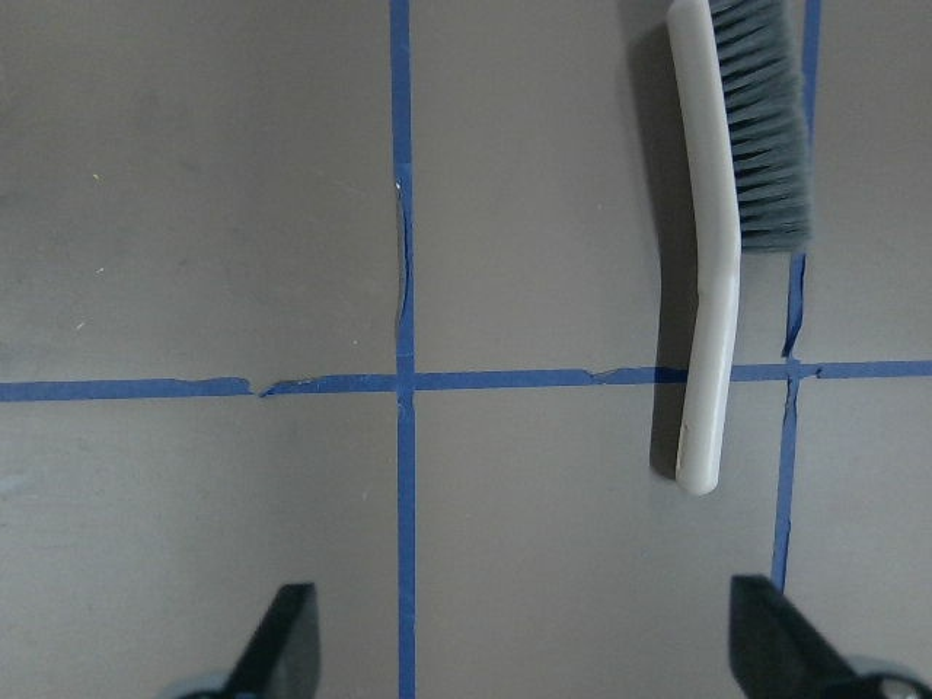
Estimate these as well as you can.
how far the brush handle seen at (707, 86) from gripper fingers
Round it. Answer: It's 31 centimeters.
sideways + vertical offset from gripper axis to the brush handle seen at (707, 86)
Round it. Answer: Move the gripper 11 centimeters right and 18 centimeters up.
